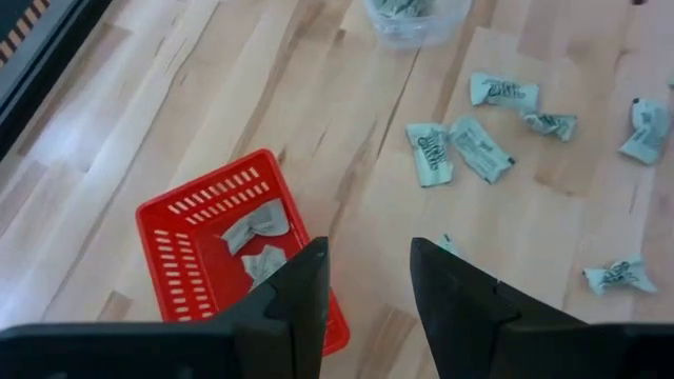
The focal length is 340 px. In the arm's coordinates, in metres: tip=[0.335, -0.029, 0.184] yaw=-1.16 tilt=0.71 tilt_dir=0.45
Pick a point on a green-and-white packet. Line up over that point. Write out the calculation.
Green-and-white packet: at (488, 159)
Going straight down, the gripper lands at: (361, 293)
Offset right in the picture ~ 0.112 m
Offset up in the picture ~ 0.109 m
Picture right, in the arm's axes = (cos(yaw), sin(yaw)) = (cos(-1.16), sin(-1.16)) = (0.399, -0.917)
Picture up, in the arm's axes = (-sin(yaw), cos(yaw)) = (0.917, 0.399)
Move = offset right * picture right + offset up * picture up = 0.112 * (0.399, -0.917) + 0.109 * (0.917, 0.399) = (0.145, -0.059) m
New position = tip + move = (0.335, -0.029) + (0.145, -0.059) = (0.480, -0.088) m
Distance to move = sqrt(0.145**2 + (-0.059)**2) = 0.157 m
Lined up before moving (within 0.02 m)? 0.157 >= 0.02, so no
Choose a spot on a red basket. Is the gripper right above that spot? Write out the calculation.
Red basket: at (202, 280)
Going straight down, the gripper lands at: (361, 293)
Offset right in the picture ~ -0.133 m
Offset up in the picture ~ 0.011 m
Picture right, in the arm's axes = (cos(yaw), sin(yaw)) = (cos(-1.16), sin(-1.16)) = (0.399, -0.917)
Picture up, in the arm's axes = (-sin(yaw), cos(yaw)) = (0.917, 0.399)
Move = offset right * picture right + offset up * picture up = -0.133 * (0.399, -0.917) + 0.011 * (0.917, 0.399) = (-0.043, 0.126) m
New position = tip + move = (0.335, -0.029) + (-0.043, 0.126) = (0.292, 0.097) m
Distance to move = sqrt((-0.043)**2 + 0.126**2) = 0.133 m
Lined up (within 0.02 m)? 0.133 >= 0.02, so no
